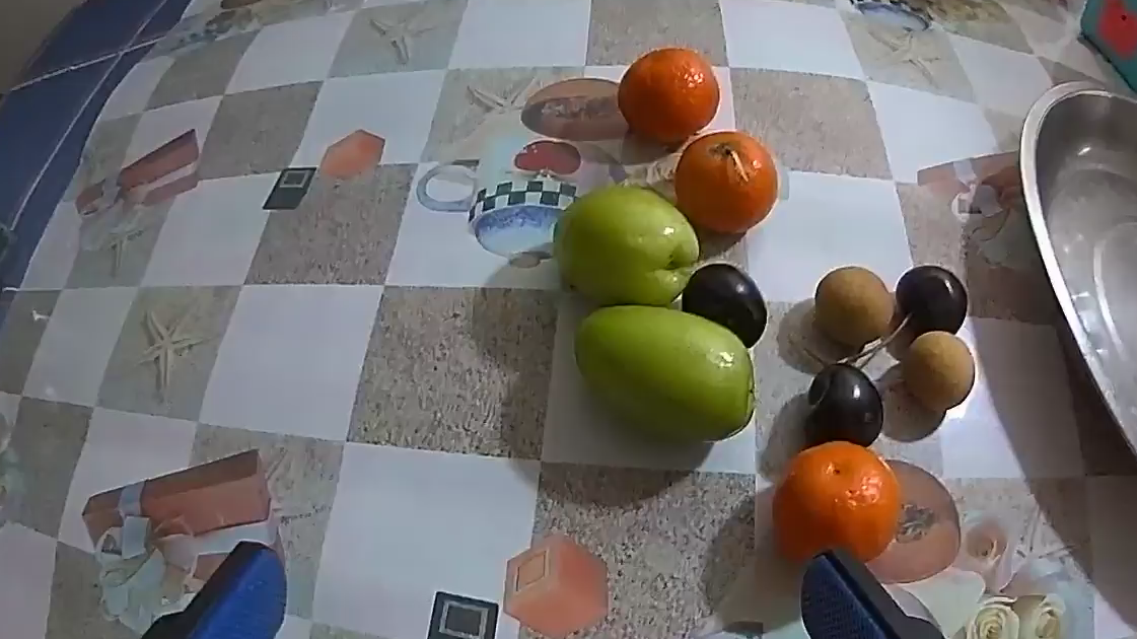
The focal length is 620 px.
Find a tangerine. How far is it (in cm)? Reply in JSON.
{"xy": [840, 494], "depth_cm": 14.7}
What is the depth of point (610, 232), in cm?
18.0
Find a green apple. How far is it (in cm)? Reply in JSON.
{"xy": [626, 247], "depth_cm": 17.8}
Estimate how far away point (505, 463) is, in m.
0.195
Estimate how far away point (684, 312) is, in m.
0.175
